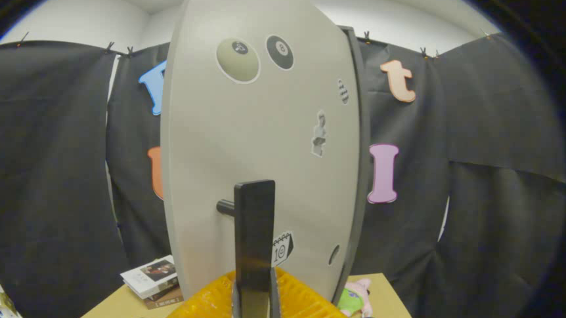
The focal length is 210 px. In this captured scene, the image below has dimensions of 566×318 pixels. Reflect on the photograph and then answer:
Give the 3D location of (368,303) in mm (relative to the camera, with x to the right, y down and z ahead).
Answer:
(344, 571, 541)

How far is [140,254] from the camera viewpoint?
839 mm

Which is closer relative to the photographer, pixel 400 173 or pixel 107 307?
pixel 107 307

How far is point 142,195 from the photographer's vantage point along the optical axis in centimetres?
83.8

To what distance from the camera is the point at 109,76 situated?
75.5 centimetres

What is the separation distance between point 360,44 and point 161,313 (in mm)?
1633

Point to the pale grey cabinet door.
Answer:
[259,144]

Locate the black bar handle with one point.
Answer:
[255, 244]

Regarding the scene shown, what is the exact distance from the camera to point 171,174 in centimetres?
10.7

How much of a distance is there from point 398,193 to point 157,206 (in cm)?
116.0

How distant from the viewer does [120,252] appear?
2.506ft

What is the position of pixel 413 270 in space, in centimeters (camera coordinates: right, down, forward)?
(81.8, 69.7, 89.8)

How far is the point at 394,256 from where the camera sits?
0.921 m

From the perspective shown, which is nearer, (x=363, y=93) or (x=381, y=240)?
(x=363, y=93)

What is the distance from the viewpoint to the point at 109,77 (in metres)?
0.756

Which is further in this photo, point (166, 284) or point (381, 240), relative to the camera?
point (381, 240)

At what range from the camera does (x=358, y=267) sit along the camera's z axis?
3.105 feet

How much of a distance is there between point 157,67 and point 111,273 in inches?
50.73

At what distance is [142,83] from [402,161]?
1.361m
